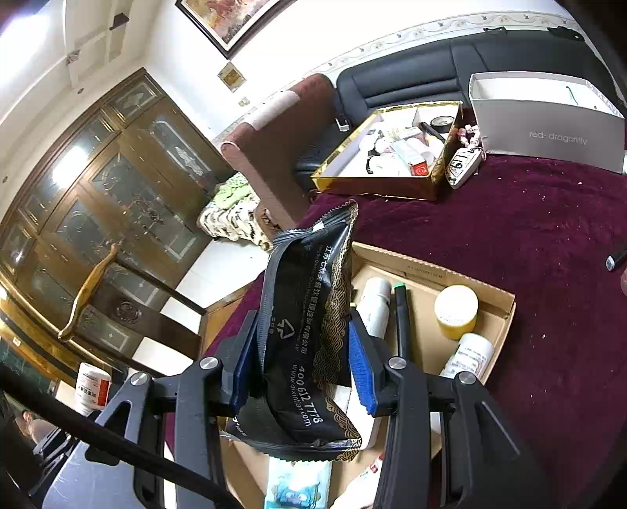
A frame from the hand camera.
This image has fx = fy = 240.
What's the z-distance of the black pouch @ [310, 333] from the camera (centimeters)?
10.1

Tell me how far into the scene point [394, 264] sits, measured from the camera. (in centimeters)
24.7

Depth estimate for point [142, 98], please. (in centimeters)
210.3

Work out how far point [442, 405] is from the camera's viewpoint. (in centimeters)
6.0

Is the distance from the camera to point [419, 80] smaller than the distance from the camera to point [459, 219]? Yes or no?
no

Q: distance between point [489, 145] and point [459, 219] (centimeters)?
15.7

Assess if point [160, 255] is at a larger distance from the camera than point [489, 145]. Yes or no?
yes

